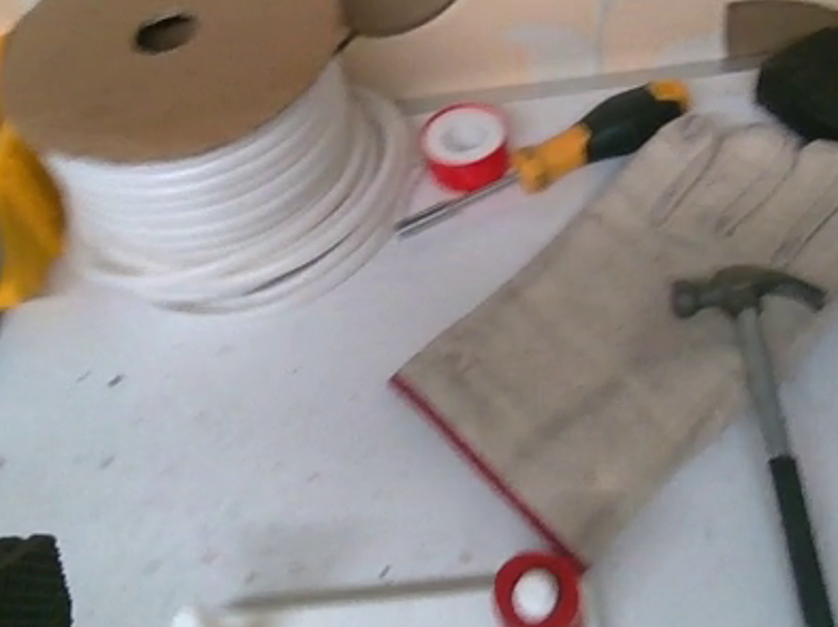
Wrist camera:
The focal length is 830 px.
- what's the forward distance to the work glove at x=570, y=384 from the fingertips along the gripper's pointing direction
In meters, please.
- 0.245 meters in the pointing direction.
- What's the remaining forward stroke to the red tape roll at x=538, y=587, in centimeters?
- About 12.7 centimeters along the axis.
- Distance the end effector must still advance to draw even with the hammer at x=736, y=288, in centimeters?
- Looks like 25.8 centimeters.
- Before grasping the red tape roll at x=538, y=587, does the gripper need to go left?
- Nope
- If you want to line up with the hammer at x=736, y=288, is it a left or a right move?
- The answer is right.
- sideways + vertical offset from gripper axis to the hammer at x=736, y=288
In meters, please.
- Go 0.126 meters right and 0.096 meters down.
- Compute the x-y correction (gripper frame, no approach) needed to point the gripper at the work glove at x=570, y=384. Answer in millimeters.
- Move 54 millimeters right and 139 millimeters down.
